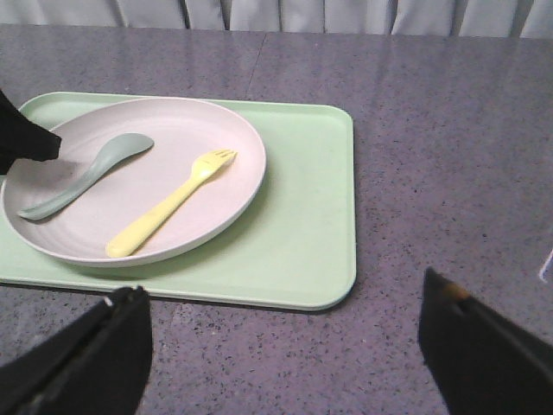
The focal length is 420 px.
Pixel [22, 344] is 0.0 centimetres above the table.
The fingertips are 16.0 centimetres off the table.
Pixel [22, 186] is 2.2 centimetres above the table.
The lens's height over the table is 26.2 centimetres.
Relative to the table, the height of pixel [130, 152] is 1.5 centimetres.
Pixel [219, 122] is 2.1 centimetres above the table.
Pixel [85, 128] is 2.2 centimetres above the table.
